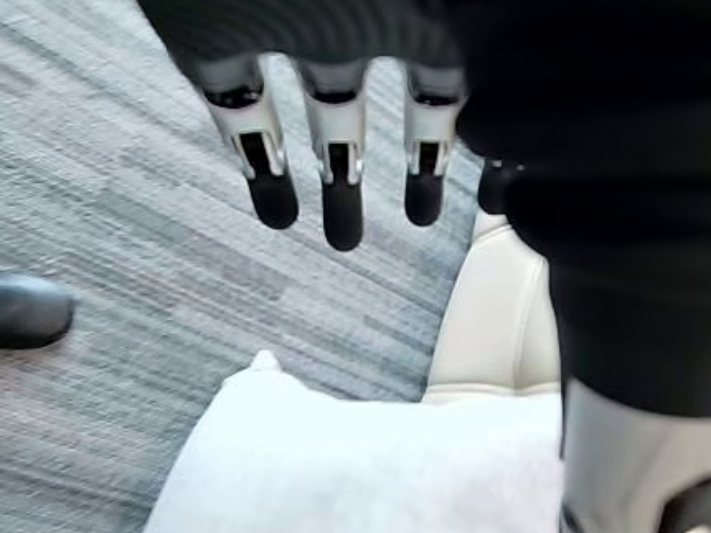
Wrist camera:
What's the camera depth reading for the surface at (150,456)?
Estimated at 46.4 cm.
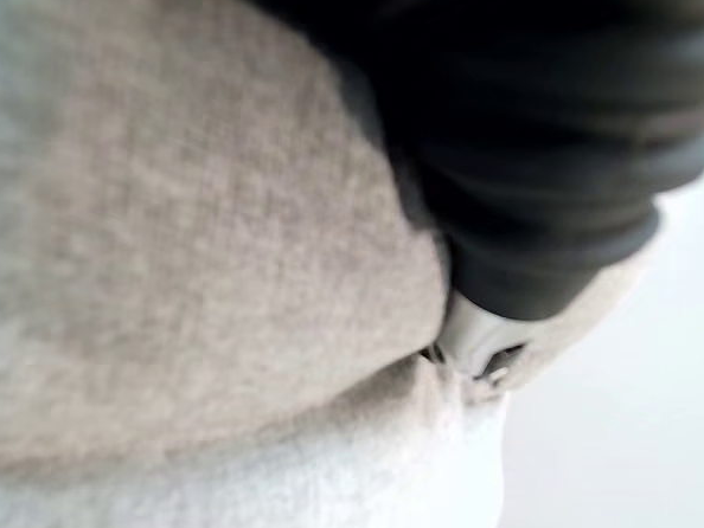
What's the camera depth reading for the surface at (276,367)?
Estimated at 7.3 cm.
